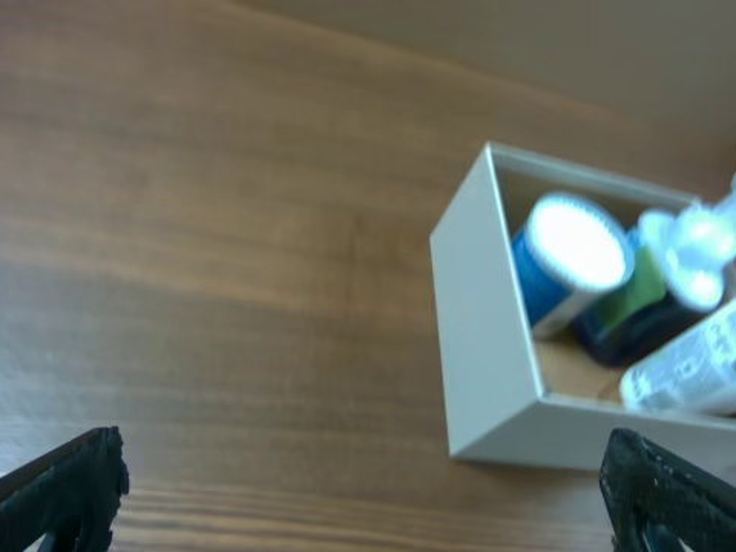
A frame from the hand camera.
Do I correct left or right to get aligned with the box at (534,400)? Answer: right
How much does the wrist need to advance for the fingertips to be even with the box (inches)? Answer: 4.6
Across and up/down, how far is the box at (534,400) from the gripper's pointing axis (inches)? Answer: 3.2 right / 3.4 down
